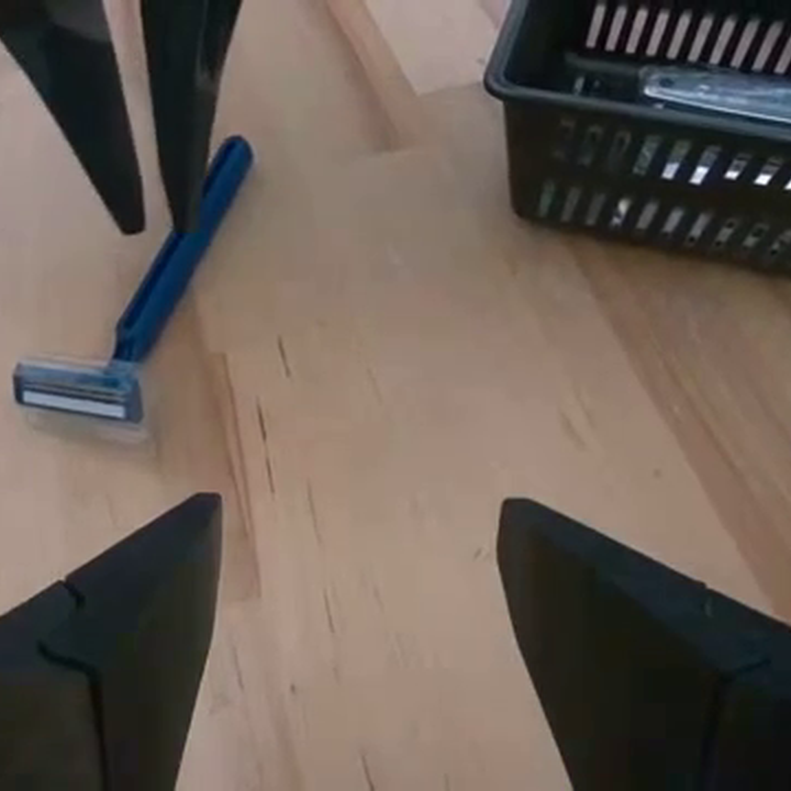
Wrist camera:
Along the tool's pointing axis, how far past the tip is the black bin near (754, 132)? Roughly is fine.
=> About 8 centimetres along the axis.
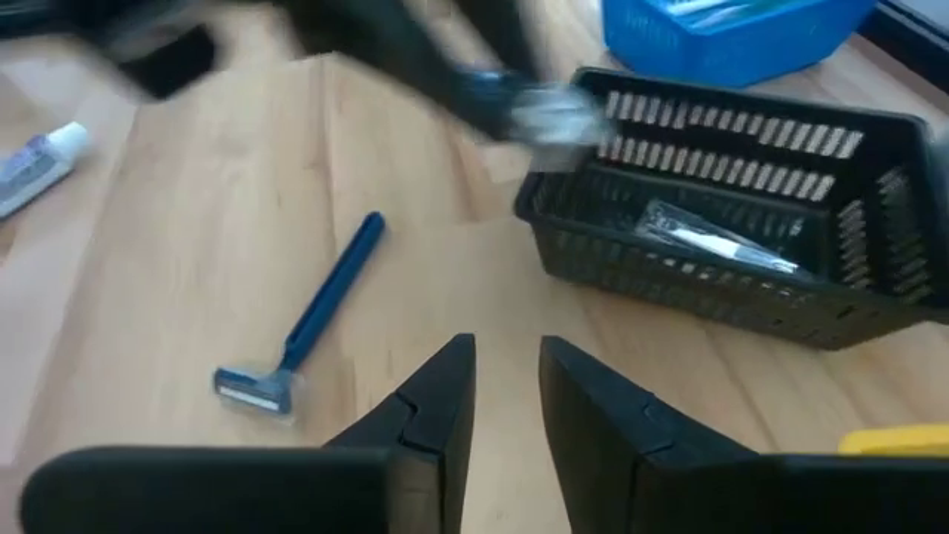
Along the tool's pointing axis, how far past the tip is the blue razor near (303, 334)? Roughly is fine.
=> About 10 centimetres along the axis.
